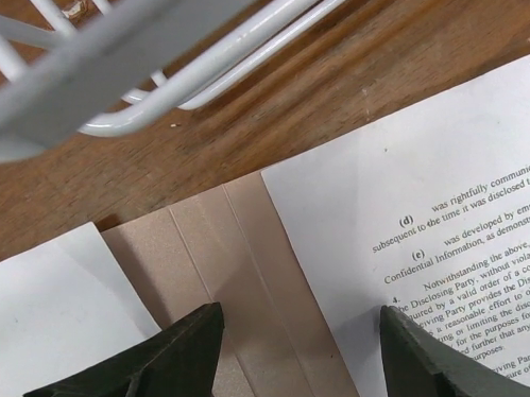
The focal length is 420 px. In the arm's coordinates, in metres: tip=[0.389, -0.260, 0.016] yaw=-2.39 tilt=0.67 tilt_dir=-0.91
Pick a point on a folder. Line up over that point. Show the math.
Folder: pixel (262, 339)
Spot straight below the gripper: (299, 314)
Error right in the picture ≈ -0.012 m
Error up in the picture ≈ -0.009 m
Picture right, in the arm's axes = (cos(yaw), sin(yaw)) = (cos(-2.39), sin(-2.39)) = (-0.731, -0.683)
Picture up, in the arm's axes = (-sin(yaw), cos(yaw)) = (0.683, -0.731)
Move = error right * picture right + error up * picture up = -0.012 * (-0.731, -0.683) + (-0.009) * (0.683, -0.731) = (0.003, 0.015) m
Goal = tip + move = (0.389, -0.260) + (0.003, 0.015) = (0.392, -0.245) m
Distance to move = sqrt(0.003^2 + 0.015^2) = 0.015 m
Already lined up (within 0.02 m)? 0.015 < 0.02, so yes
